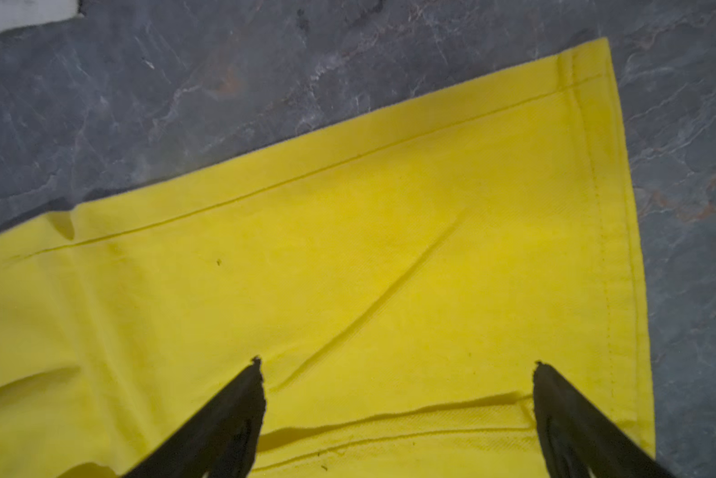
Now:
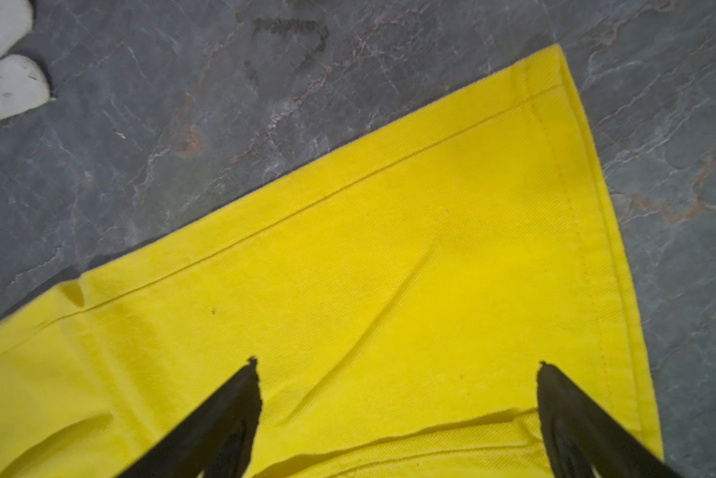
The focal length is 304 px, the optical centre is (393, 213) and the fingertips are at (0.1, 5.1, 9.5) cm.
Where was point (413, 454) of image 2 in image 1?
[410, 433]
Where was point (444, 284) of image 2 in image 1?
[466, 256]
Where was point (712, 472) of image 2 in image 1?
[695, 470]
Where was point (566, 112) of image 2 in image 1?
[605, 102]
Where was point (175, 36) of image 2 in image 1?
out of view
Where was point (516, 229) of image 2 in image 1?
[543, 209]
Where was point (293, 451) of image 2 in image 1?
[280, 423]
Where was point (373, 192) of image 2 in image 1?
[408, 157]
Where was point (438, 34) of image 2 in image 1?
[493, 14]
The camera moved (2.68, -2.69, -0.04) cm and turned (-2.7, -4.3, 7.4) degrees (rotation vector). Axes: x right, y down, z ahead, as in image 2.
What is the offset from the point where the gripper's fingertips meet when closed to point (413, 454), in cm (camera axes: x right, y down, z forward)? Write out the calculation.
Same point in image 1: (410, 433)
Lens distortion: small
Corrected for the turn = (410, 433) rotated by (2.7, 4.3, -7.4) degrees = (459, 409)
Parallax in x = 459 - 413 = 46 px
Pixels from centre = 459 - 393 = 66 px
Depth = (focal length * move right - pixels from centre * move ahead) / parallax = (304 * 2.68 - 66 * (-0.04)) / 46 = (814.72 - (-2.64)) / 46 = 817.36 / 46 = 17.8 cm
Right of the camera ≈ 1.2 cm
Down from the camera ≈ 13.2 cm
Offset = (right, down, depth) - fingertips = (1.2, 13.2, 17.8) - (0.1, 5.1, 9.5) = (1.1, 8.1, 8.3) cm
Would the fingertips close on that exact spot? no
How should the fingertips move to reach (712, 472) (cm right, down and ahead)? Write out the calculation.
Same point in image 1: (695, 470)
Lens distortion: small
Corrected for the turn = (695, 470) rotated by (2.7, 4.3, -7.4) degrees = (764, 423)
Parallax in x = 764 - 712 = 52 px
Pixels from centre = 764 - 393 = 371 px
Depth = (focal length * move right - pixels from centre * move ahead) / parallax = (304 * 2.68 - 371 * (-0.04)) / 52 = (814.72 - (-14.84)) / 52 = 829.56 / 52 = 16.0 cm
Right of the camera ≈ 16.8 cm
Down from the camera ≈ 12.8 cm
Offset = (right, down, depth) - fingertips = (16.8, 12.8, 16.0) - (0.1, 5.1, 9.5) = (16.7, 7.7, 6.5) cm
Would the fingertips close on that exact spot? no
